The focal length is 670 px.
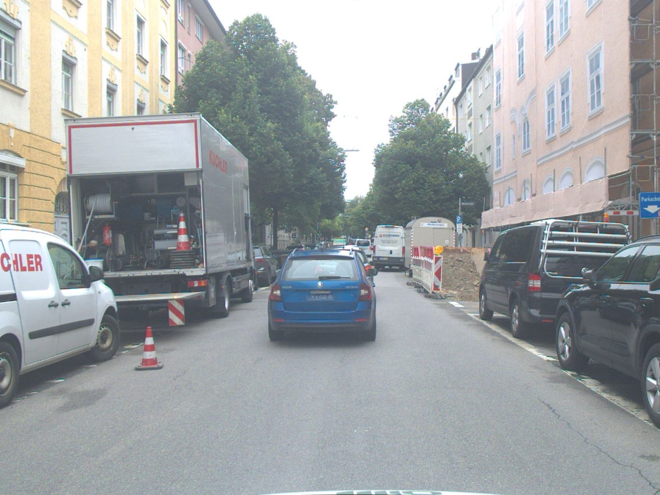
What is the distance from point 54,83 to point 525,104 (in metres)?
20.8

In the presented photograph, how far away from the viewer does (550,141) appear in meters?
27.7

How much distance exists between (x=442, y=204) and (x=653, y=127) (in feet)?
81.0

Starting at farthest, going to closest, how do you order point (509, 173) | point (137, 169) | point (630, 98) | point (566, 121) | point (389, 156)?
point (389, 156), point (509, 173), point (566, 121), point (630, 98), point (137, 169)

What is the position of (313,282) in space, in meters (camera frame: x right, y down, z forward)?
(-0.24, 0.49, 9.91)

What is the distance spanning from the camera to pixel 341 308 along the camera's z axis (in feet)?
32.5

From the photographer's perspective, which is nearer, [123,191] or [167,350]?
[167,350]

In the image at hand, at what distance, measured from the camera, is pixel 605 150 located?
21426mm

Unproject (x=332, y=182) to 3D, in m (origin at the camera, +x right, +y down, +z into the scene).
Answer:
(0.19, -4.08, 43.60)

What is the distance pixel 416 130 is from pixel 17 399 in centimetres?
4213

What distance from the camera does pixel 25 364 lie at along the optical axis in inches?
280

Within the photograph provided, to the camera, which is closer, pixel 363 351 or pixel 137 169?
pixel 363 351

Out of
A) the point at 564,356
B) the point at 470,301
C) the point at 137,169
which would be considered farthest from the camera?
the point at 470,301

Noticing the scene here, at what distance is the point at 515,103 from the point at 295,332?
26.7m

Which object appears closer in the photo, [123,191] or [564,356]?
[564,356]

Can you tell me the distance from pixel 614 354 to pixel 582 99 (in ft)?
62.5

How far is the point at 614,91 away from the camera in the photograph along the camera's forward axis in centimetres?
2080

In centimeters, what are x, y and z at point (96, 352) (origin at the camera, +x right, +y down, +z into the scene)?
(-301, 129, 873)

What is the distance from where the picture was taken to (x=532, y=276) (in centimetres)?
1094

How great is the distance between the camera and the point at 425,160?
4545 centimetres

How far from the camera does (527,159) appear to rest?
31.4 meters

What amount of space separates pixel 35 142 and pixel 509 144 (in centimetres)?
2354

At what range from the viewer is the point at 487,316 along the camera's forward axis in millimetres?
14481
